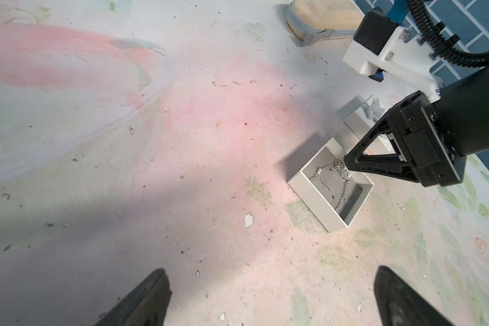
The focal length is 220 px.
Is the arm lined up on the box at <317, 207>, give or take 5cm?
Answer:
no
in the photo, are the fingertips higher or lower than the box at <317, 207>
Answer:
lower
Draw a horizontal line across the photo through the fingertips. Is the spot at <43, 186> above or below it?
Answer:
above
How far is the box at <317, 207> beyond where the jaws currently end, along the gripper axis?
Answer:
12.0cm
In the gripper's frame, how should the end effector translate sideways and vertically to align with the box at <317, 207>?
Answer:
4.9cm to the right, 7.3cm down
